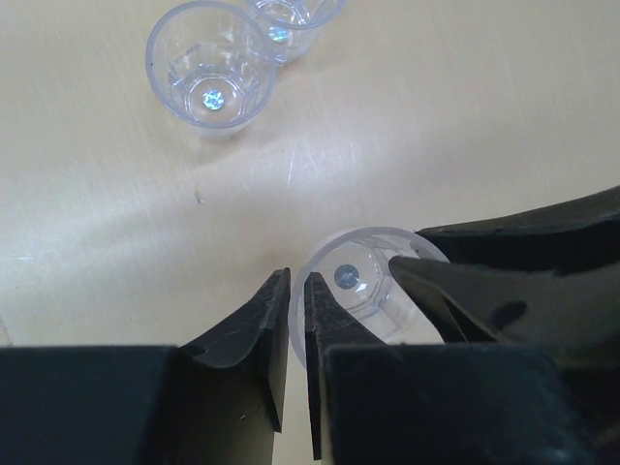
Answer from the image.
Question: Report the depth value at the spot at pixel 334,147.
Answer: 27.6 cm.

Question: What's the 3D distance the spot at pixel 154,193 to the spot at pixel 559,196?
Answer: Around 32.5 cm, point to point.

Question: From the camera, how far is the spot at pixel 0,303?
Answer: The spot at pixel 0,303 sits about 23.1 cm away.

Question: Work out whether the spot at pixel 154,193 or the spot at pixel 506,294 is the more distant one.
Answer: The more distant is the spot at pixel 154,193.

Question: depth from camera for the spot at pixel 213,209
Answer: 25.8 cm, roughly.

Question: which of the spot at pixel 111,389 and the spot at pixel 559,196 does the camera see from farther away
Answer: Looks like the spot at pixel 559,196.

